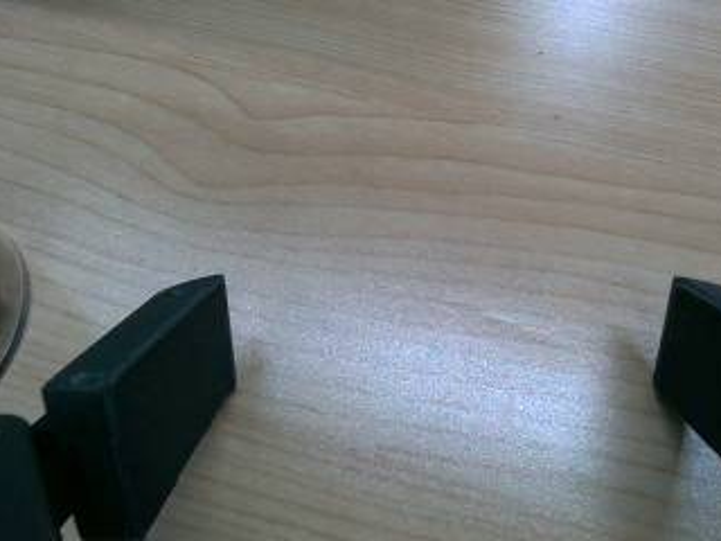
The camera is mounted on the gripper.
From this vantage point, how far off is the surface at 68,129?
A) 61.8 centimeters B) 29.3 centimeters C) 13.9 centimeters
C
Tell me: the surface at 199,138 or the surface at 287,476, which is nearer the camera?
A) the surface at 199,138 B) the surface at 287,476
B
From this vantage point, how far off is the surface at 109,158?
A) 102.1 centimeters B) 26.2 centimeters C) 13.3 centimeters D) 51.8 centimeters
C
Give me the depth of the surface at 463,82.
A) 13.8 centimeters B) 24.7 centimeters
A
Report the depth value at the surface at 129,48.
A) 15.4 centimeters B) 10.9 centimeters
A
